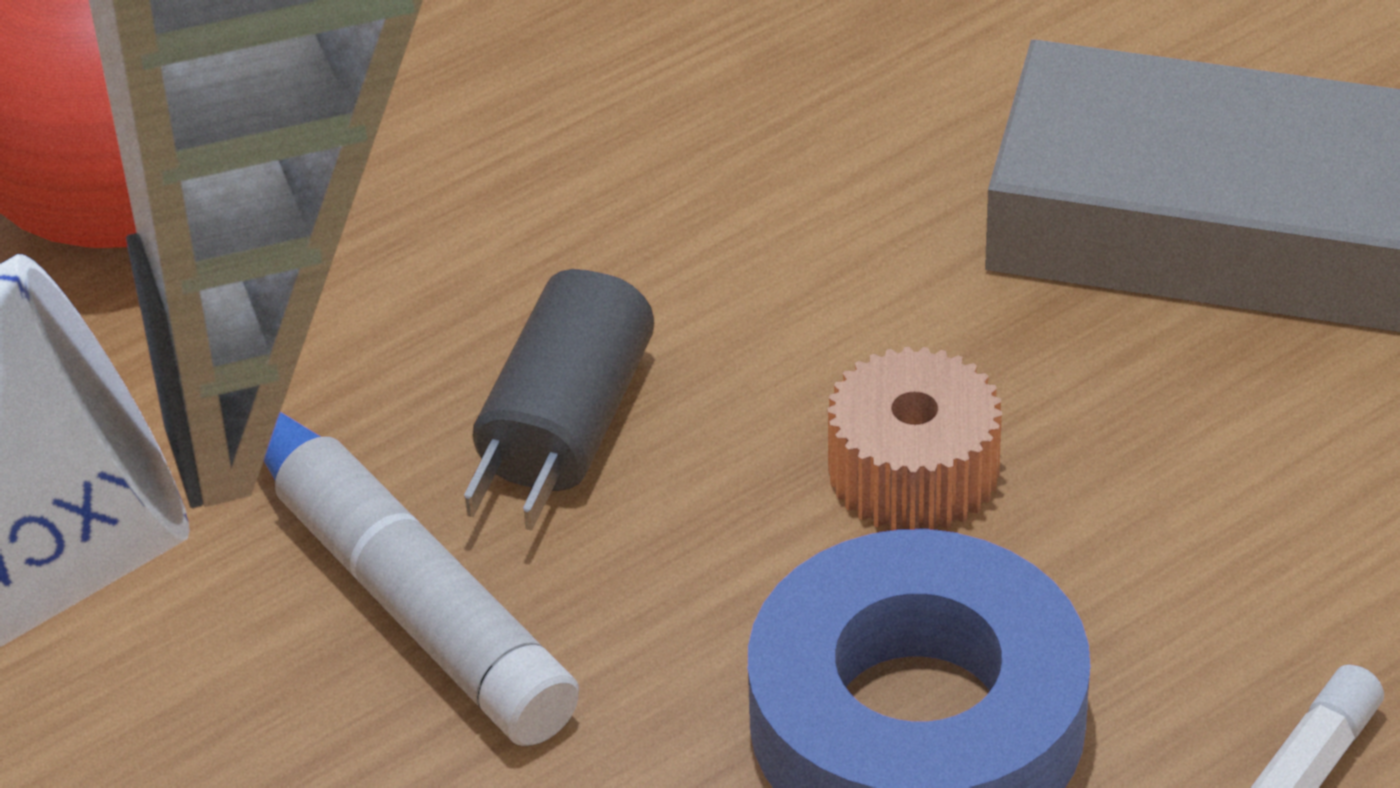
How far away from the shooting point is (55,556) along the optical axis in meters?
0.34

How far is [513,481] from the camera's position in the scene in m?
0.74

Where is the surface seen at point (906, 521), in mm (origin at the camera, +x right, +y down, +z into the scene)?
(42, 26, 726)

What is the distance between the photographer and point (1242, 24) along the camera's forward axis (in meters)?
0.83

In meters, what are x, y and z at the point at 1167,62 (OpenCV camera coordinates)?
(0.103, -0.073, 0.786)

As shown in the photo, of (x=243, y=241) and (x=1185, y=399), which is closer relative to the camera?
(x=243, y=241)

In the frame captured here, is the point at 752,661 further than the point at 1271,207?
No

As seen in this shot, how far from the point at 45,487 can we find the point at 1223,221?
17.64 inches

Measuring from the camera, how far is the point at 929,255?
784 mm

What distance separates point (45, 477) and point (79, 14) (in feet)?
1.38

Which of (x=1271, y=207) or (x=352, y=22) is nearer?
(x=352, y=22)

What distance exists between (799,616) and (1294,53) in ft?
0.73

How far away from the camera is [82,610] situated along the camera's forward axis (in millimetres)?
719

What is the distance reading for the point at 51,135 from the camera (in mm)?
747

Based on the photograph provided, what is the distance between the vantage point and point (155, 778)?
0.69 meters

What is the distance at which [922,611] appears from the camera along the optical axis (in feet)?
2.28

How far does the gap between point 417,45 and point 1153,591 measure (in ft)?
0.77
